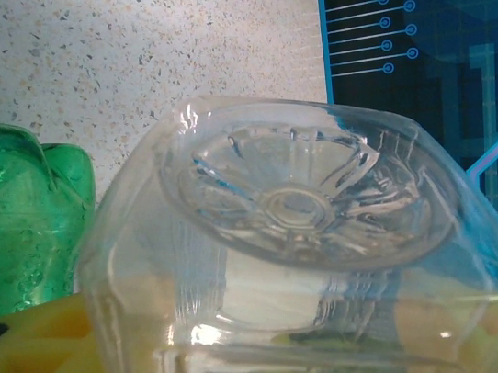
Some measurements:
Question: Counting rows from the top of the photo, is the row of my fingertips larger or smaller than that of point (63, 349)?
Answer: Smaller

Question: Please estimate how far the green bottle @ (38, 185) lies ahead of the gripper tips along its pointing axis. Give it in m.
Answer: 0.016 m

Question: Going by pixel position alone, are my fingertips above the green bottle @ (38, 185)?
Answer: No

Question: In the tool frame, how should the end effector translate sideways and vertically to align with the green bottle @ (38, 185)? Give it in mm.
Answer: Left: 69 mm / up: 21 mm

